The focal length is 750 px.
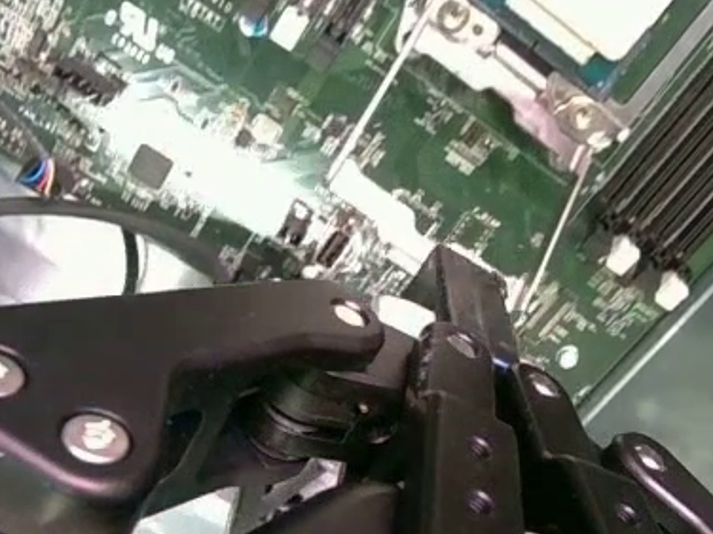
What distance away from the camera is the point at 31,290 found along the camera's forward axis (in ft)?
0.88

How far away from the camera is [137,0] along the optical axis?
21.8 cm

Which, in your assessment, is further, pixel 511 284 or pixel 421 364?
pixel 511 284

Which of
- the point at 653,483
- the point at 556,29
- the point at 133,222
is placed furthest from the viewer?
the point at 133,222

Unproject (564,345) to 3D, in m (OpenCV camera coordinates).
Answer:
(0.071, 0.027, 0.252)

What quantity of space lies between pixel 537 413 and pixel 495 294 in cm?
4.3

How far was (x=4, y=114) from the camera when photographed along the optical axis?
9.10 inches

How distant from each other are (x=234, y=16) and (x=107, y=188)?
6.6 centimetres

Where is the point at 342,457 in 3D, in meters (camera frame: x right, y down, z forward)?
(-0.002, 0.029, 0.112)

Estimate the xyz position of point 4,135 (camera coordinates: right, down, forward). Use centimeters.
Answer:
(-10.5, -3.9, 23.4)

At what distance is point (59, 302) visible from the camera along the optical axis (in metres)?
0.09

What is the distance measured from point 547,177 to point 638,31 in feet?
0.16

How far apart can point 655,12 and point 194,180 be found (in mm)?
141

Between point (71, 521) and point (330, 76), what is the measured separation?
178 mm

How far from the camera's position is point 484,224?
0.780ft

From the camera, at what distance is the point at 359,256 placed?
9.61 inches

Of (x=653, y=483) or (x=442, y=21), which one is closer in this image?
(x=653, y=483)

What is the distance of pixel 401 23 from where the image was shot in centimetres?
21.6

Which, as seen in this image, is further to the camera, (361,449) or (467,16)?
(467,16)

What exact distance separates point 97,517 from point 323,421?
0.05 m

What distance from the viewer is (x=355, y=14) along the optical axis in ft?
0.71

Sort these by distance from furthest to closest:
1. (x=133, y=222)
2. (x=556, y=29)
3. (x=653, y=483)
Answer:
(x=133, y=222) → (x=556, y=29) → (x=653, y=483)

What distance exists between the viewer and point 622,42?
20.8 cm
